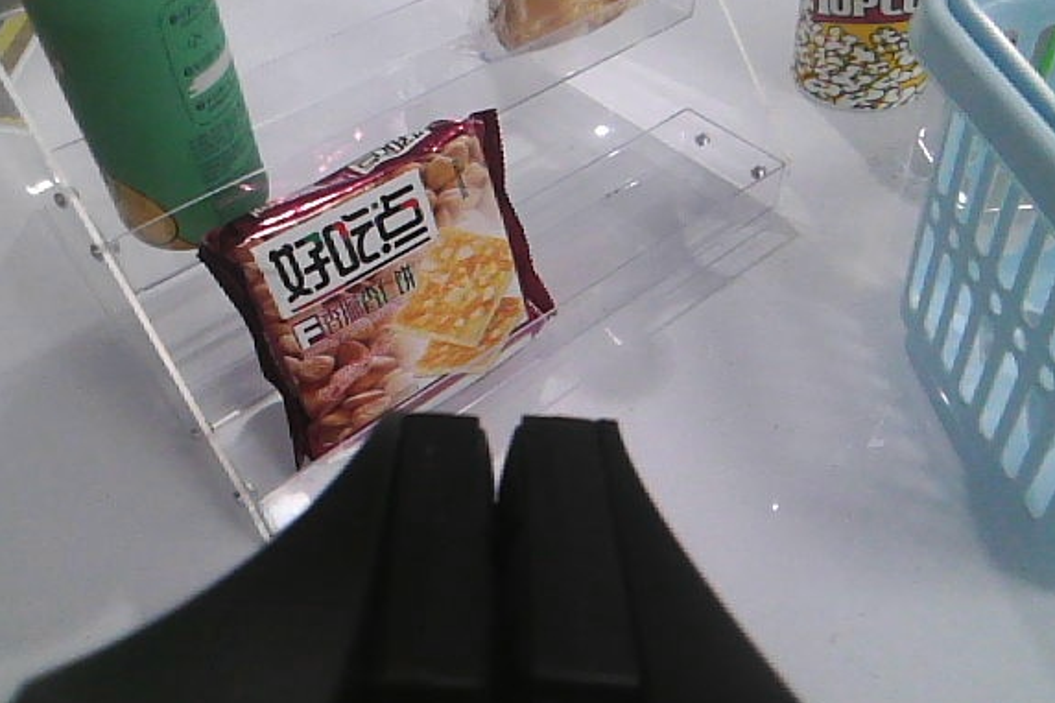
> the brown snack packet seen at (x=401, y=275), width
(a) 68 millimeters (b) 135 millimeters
b
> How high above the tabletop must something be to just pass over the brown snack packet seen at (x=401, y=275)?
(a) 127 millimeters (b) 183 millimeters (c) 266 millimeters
a
